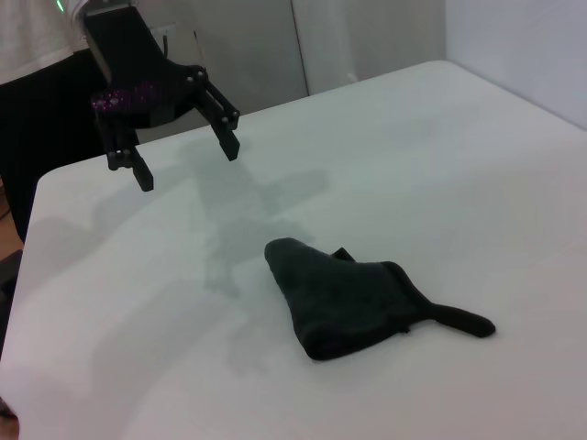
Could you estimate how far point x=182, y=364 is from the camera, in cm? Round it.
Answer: 41
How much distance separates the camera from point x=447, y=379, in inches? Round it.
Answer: 14
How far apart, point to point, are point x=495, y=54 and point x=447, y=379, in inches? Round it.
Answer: 18
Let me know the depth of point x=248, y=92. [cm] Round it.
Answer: 183
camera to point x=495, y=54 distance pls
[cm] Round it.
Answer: 69
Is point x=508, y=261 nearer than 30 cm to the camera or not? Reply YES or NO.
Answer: NO.
